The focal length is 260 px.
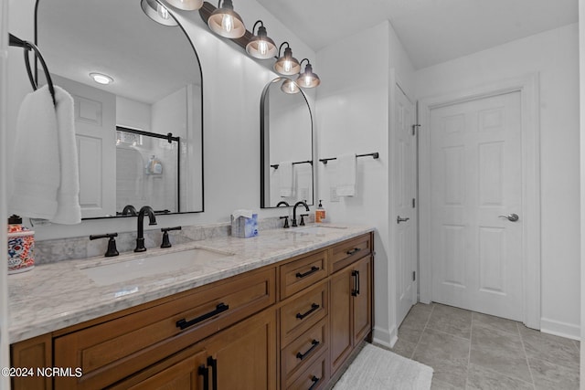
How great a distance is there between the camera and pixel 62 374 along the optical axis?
53cm

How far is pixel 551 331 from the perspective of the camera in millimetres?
2105

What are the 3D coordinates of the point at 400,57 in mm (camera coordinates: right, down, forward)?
(989, -1252, 2340)

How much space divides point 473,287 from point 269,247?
2.40m

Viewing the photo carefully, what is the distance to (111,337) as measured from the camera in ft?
1.99

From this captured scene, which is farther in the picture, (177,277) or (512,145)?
(512,145)

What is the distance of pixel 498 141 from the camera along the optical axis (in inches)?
95.2

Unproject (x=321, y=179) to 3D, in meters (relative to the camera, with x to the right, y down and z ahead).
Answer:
(0.27, -0.15, 2.43)

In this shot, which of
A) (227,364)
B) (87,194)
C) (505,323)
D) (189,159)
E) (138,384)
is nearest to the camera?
(138,384)

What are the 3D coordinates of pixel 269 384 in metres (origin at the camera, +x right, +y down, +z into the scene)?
(-0.09, 0.77, 1.04)

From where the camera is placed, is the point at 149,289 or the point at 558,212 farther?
the point at 558,212

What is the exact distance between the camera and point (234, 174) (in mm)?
1672

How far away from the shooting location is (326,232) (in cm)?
181

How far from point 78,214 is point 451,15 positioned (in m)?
2.69

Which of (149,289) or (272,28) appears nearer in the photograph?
(149,289)

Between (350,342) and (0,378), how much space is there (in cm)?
170

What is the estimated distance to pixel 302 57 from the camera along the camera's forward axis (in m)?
2.31

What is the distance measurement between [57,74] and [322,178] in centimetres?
189

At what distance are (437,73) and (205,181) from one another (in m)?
2.66

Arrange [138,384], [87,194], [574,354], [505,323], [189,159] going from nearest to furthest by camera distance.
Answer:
[138,384], [87,194], [189,159], [574,354], [505,323]

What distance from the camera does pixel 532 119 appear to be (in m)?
2.21

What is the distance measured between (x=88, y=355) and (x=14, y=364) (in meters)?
0.12

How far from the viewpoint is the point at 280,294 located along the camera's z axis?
111 centimetres
